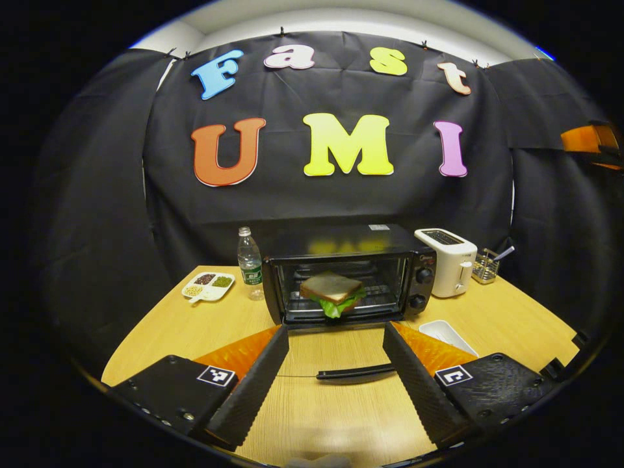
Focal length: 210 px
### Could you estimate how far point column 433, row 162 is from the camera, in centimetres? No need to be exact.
The camera is 68 centimetres from point column 433, row 162.

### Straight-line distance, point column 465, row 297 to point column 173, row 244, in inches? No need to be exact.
They're about 41 inches apart.

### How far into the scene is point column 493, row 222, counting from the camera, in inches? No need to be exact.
Roughly 28 inches from the viewpoint.

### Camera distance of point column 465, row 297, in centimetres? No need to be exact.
Point column 465, row 297 sits about 41 centimetres away.

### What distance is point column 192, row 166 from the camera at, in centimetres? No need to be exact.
Depth: 66 centimetres.

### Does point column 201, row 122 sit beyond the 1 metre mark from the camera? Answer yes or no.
no

